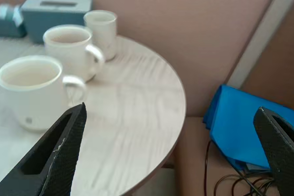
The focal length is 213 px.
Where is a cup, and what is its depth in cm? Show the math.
Pixel: (32, 91)
Edge pixels: (12, 110), (60, 63)
Size in the image = √((60 − 12)² + (110 − 63)²) = 67 px
Real size ≈ 10.2 cm
Depth = focal length × real size / size in the image = 213 × 10.2 / 67 = 32.4 cm
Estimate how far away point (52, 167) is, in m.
0.074
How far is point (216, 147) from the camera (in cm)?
76.4
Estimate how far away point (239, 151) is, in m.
0.661
